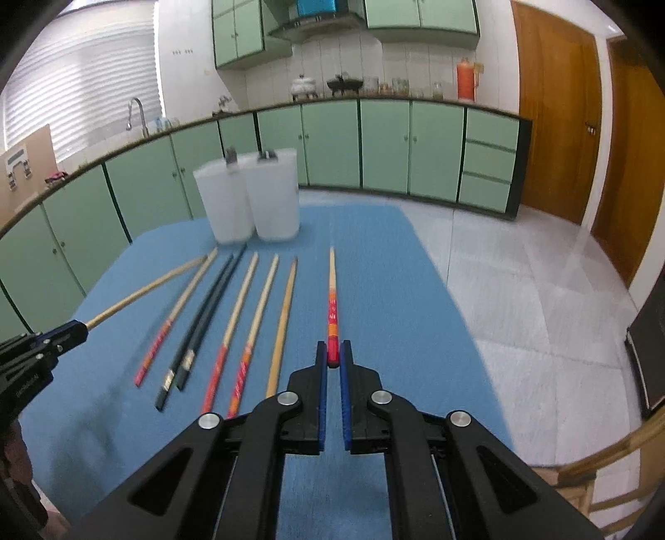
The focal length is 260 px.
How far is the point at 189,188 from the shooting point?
1467 mm

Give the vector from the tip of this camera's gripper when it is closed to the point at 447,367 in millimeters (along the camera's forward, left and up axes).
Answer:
(64, -97, -35)

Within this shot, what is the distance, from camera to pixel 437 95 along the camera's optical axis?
4.194ft

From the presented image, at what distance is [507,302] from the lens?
923mm

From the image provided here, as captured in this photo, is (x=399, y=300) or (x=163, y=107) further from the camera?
(x=163, y=107)

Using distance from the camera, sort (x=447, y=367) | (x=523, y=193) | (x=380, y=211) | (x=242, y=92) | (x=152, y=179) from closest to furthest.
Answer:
(x=447, y=367), (x=380, y=211), (x=152, y=179), (x=523, y=193), (x=242, y=92)

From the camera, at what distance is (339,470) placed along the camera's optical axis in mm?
136

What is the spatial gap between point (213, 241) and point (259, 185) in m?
0.140

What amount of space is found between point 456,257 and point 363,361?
1.177m

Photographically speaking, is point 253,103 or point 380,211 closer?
point 380,211

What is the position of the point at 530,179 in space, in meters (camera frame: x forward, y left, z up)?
(1.606, -1.755, 0.922)

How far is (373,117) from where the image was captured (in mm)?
1488

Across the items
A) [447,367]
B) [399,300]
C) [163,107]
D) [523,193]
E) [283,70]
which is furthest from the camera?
[283,70]

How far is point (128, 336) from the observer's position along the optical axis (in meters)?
0.235

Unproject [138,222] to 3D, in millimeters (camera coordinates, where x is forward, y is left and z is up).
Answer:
(1186, 1179, 367)

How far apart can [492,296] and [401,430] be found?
1.124 metres

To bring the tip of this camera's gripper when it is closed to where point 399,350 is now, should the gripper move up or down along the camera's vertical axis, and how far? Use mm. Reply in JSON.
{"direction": "down", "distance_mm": 22}

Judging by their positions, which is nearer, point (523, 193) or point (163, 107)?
point (163, 107)

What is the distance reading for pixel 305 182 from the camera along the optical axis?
2.065 metres

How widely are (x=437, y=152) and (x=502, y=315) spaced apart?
117.5 centimetres

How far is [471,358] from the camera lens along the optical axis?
19.7 cm

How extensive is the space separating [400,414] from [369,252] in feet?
0.931

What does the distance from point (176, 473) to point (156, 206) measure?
1.713 meters

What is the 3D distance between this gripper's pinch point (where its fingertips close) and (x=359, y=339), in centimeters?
10.0

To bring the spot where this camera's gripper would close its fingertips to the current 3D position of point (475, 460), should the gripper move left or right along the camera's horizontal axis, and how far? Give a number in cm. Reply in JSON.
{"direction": "right", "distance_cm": 3.4}

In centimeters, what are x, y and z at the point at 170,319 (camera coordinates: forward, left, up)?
(25.3, 18.9, -4.2)

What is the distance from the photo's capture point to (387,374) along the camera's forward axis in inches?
7.70
